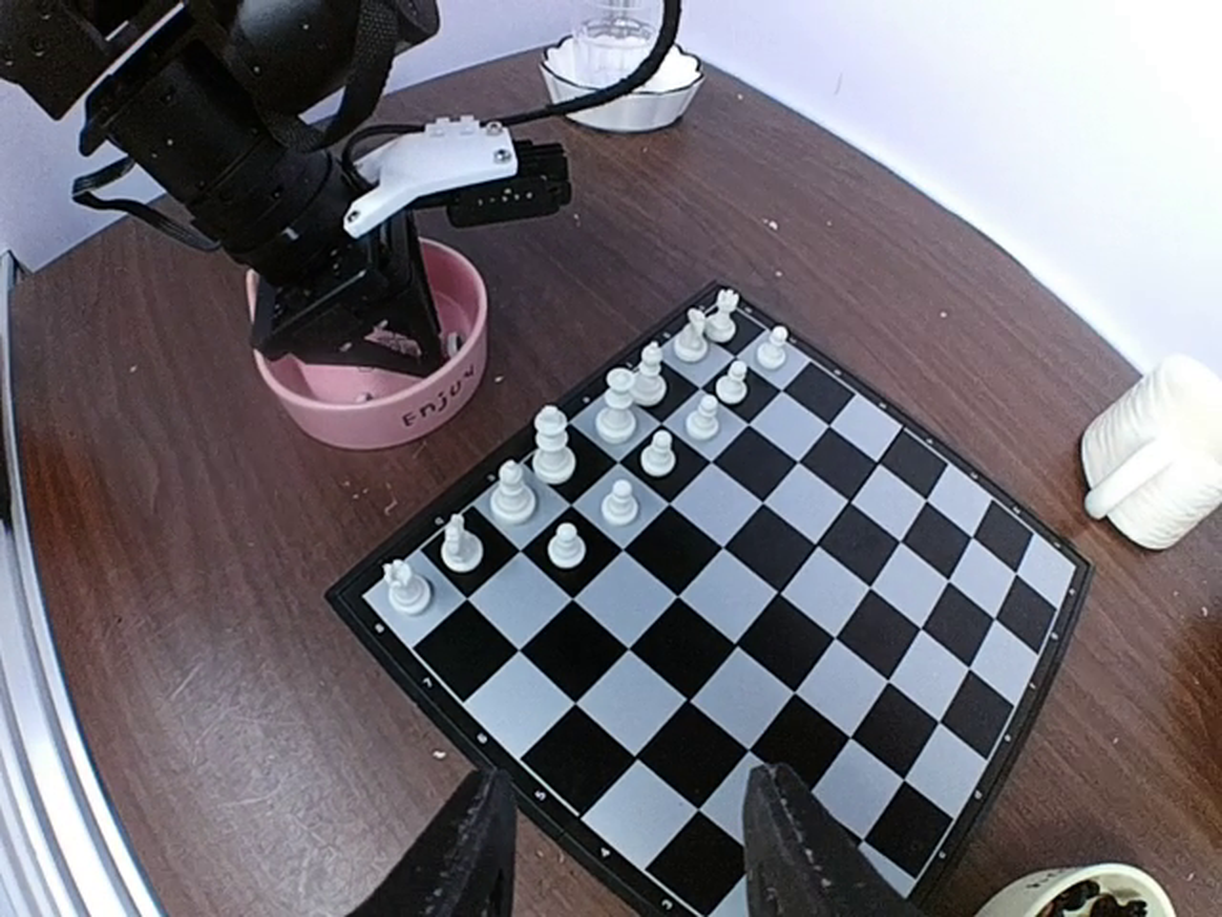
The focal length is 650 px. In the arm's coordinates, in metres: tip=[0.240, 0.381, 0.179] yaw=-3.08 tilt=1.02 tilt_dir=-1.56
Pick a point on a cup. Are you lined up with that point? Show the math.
Cup: pixel (1152, 449)
Spot straight below the gripper: (602, 826)
Gap right in the picture ~ 0.295 m
Gap up in the picture ~ 0.145 m
Picture right, in the arm's axes = (cos(yaw), sin(yaw)) = (cos(-3.08), sin(-3.08)) = (-0.998, -0.062)
Picture up, in the arm's axes = (-sin(yaw), cos(yaw)) = (0.062, -0.998)
Move = gap right * picture right + gap up * picture up = 0.295 * (-0.998, -0.062) + 0.145 * (0.062, -0.998) = (-0.285, -0.163) m
Goal = tip + move = (0.240, 0.381) + (-0.285, -0.163) = (-0.045, 0.218) m
Distance to move = sqrt((-0.285)**2 + (-0.163)**2) = 0.328 m
Lined up (within 0.02 m)? 0.328 >= 0.02, so no
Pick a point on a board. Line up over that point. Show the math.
Board: pixel (821, 600)
Spot straight below the gripper: (602, 826)
Gap right in the picture ~ 0.097 m
Gap up in the picture ~ 0.093 m
Picture right, in the arm's axes = (cos(yaw), sin(yaw)) = (cos(-3.08), sin(-3.08)) = (-0.998, -0.062)
Picture up, in the arm's axes = (-sin(yaw), cos(yaw)) = (0.062, -0.998)
Move = gap right * picture right + gap up * picture up = 0.097 * (-0.998, -0.062) + 0.093 * (0.062, -0.998) = (-0.091, -0.099) m
Goal = tip + move = (0.240, 0.381) + (-0.091, -0.099) = (0.149, 0.282) m
Distance to move = sqrt((-0.091)**2 + (-0.099)**2) = 0.134 m
Lined up before the move (within 0.02 m)? 0.134 >= 0.02, so no
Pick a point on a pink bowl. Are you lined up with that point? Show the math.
Pink bowl: pixel (354, 409)
Spot straight below the gripper: (602, 826)
Gap right in the picture ~ -0.117 m
Gap up in the picture ~ 0.171 m
Picture right, in the arm's axes = (cos(yaw), sin(yaw)) = (cos(-3.08), sin(-3.08)) = (-0.998, -0.062)
Picture up, in the arm's axes = (-sin(yaw), cos(yaw)) = (0.062, -0.998)
Move = gap right * picture right + gap up * picture up = -0.117 * (-0.998, -0.062) + 0.171 * (0.062, -0.998) = (0.127, -0.163) m
Goal = tip + move = (0.240, 0.381) + (0.127, -0.163) = (0.367, 0.218) m
Distance to move = sqrt(0.127**2 + (-0.163)**2) = 0.207 m
Lined up (within 0.02 m)? 0.207 >= 0.02, so no
